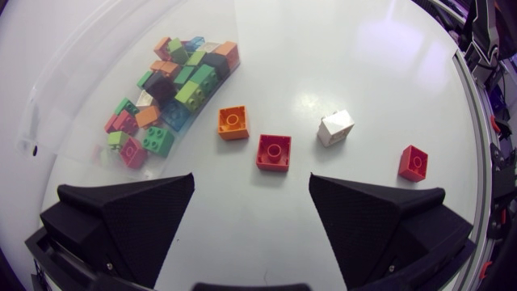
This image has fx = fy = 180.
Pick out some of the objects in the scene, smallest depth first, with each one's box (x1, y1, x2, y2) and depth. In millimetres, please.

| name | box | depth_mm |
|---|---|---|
| green toy block | [115, 98, 140, 116] | 130 |
| green toy block | [107, 131, 129, 151] | 135 |
| red toy block | [113, 110, 138, 136] | 137 |
| green toy block | [167, 38, 188, 65] | 151 |
| red toy block | [120, 137, 147, 169] | 160 |
| orange toy block | [135, 106, 160, 129] | 163 |
| white toy block | [317, 110, 355, 147] | 166 |
| green toy block | [174, 66, 195, 90] | 182 |
| green toy block | [186, 51, 206, 66] | 184 |
| red toy block | [256, 134, 291, 171] | 190 |
| green toy block | [142, 126, 174, 157] | 190 |
| blue toy block | [160, 99, 190, 132] | 197 |
| green toy block | [175, 81, 205, 112] | 208 |
| orange toy block | [218, 106, 249, 140] | 212 |
| green toy block | [190, 64, 219, 96] | 215 |
| orange toy block | [214, 41, 240, 70] | 230 |

